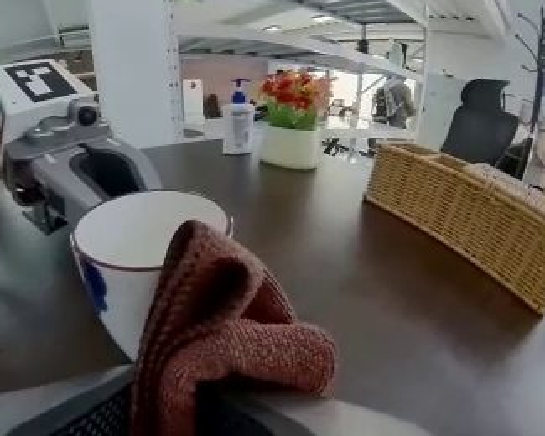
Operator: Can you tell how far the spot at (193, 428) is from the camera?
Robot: 2.9 inches
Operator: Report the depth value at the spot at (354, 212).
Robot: 15.8 inches
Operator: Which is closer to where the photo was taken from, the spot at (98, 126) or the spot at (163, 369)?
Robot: the spot at (163, 369)
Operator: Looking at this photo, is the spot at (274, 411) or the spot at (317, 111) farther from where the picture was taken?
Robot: the spot at (317, 111)
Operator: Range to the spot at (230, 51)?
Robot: 56.5 inches
